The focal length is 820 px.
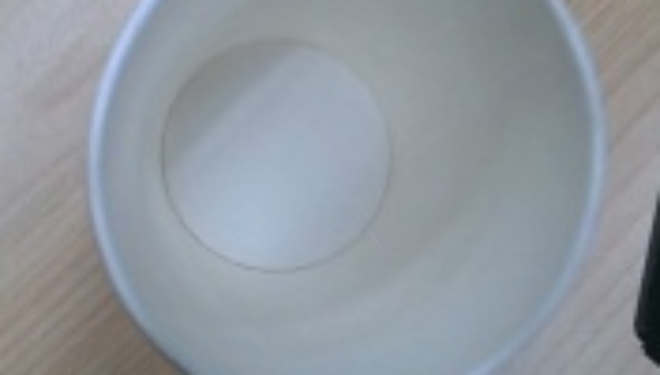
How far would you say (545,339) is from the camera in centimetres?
20.3

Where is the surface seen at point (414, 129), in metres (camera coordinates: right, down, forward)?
(0.017, -0.012, 0.178)

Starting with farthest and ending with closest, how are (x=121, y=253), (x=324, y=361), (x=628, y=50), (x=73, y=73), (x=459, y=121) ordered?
(x=628, y=50), (x=73, y=73), (x=459, y=121), (x=324, y=361), (x=121, y=253)

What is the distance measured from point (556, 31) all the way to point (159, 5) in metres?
0.055

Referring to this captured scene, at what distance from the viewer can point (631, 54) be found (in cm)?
20.5

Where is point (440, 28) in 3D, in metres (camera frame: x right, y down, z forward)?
(0.017, -0.026, 0.136)

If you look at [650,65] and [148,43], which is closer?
[148,43]

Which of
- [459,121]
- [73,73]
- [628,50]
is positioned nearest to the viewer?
[459,121]

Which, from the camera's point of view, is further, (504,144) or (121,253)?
(504,144)

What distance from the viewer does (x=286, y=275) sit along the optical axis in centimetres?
18.9

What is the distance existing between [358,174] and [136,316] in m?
0.096

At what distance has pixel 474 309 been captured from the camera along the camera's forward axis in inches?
5.04

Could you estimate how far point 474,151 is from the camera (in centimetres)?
14.6

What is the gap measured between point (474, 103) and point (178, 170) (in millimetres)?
74

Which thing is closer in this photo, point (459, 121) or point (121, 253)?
point (121, 253)

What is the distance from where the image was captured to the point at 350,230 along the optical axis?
19.3cm

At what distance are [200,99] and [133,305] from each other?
0.292 feet

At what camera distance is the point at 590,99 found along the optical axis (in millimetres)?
117

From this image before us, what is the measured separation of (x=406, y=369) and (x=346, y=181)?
0.249ft

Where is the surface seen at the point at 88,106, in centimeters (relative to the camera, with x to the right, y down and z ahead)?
(-5.6, -1.9, 18.1)

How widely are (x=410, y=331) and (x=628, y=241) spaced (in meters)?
0.094

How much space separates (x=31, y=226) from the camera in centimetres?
18.0

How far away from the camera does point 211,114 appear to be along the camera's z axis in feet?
0.612
